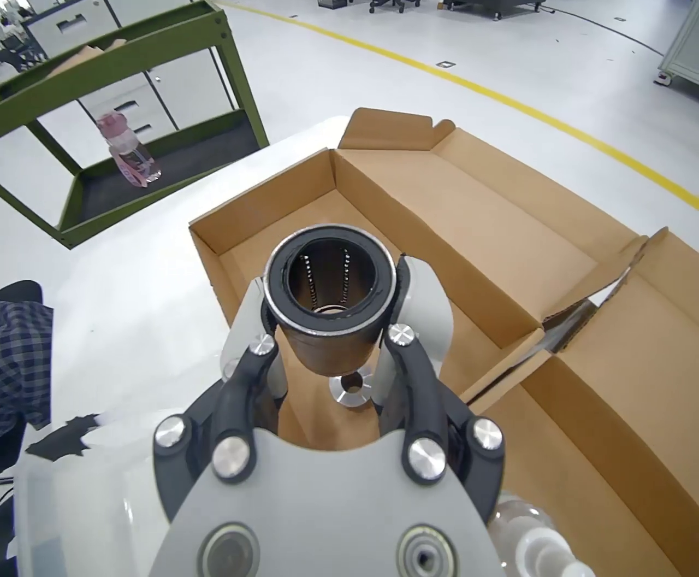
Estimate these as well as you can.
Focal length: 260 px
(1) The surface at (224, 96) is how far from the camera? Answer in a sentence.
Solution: The camera is 1.613 m from the surface at (224, 96).
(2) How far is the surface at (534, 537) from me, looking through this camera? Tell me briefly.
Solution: Roughly 0.101 m from the viewpoint.
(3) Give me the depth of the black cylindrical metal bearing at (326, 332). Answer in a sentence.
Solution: It's roughly 0.095 m from the lens.
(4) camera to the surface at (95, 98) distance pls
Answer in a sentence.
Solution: I'd say 1.310 m.
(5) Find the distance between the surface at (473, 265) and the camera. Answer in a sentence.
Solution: I'd estimate 0.226 m.
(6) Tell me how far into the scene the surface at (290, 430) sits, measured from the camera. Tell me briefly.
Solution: Roughly 0.222 m.
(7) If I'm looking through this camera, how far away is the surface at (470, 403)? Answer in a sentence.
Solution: The depth is 0.178 m.
